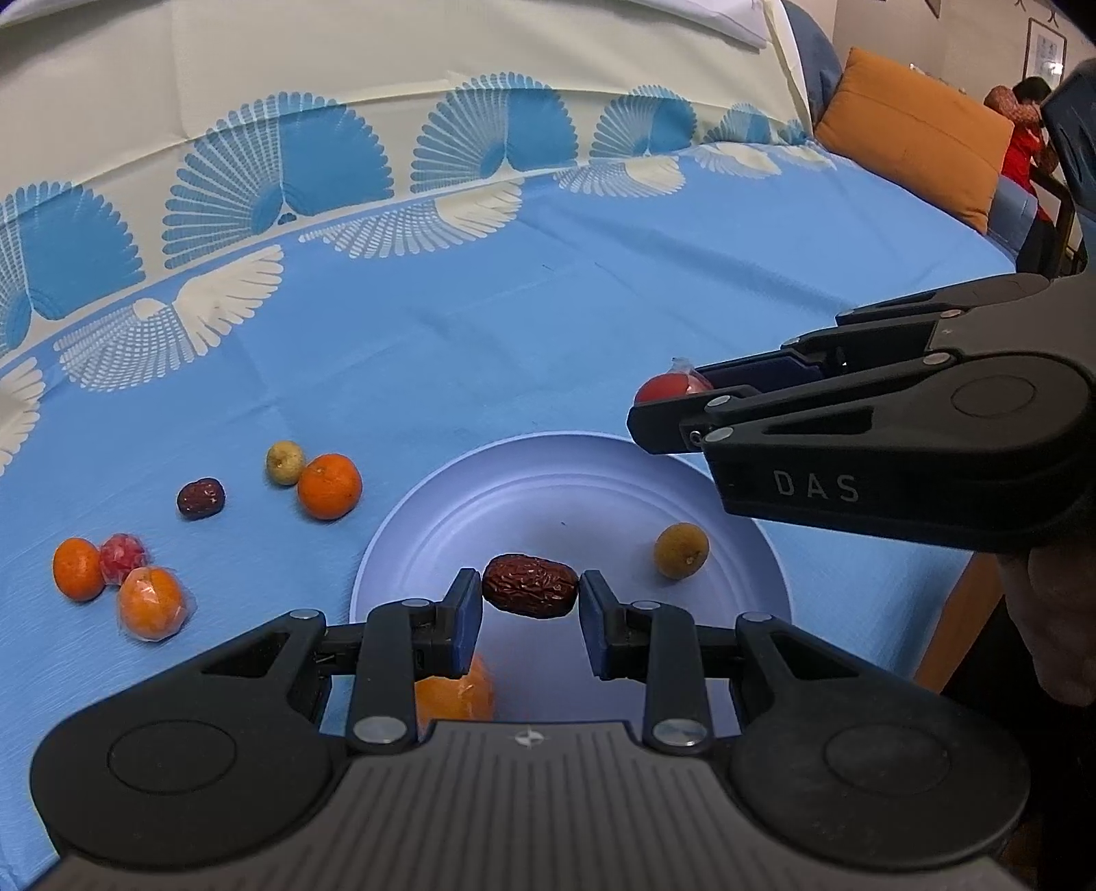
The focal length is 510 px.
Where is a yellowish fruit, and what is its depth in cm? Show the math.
Pixel: (683, 545)
Edges: (659, 572), (702, 529)
Size in the image = √((702 - 659)² + (572 - 529)²) = 61 px
Actual size ≈ 2.8 cm
Distance = focal length · actual size / size in the image = 510 · 2.8 / 61 = 23.4 cm
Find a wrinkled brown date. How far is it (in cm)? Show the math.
Pixel: (522, 586)
Edges: (523, 616), (535, 558)
Size in the image = √((535 - 523)² + (616 - 558)²) = 59 px
Actual size ≈ 1.7 cm
Distance = focal length · actual size / size in the image = 510 · 1.7 / 59 = 14.7 cm
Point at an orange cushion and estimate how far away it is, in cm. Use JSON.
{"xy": [903, 125], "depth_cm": 79.4}
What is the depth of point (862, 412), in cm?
8.4
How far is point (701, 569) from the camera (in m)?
0.241
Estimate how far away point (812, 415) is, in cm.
9.4
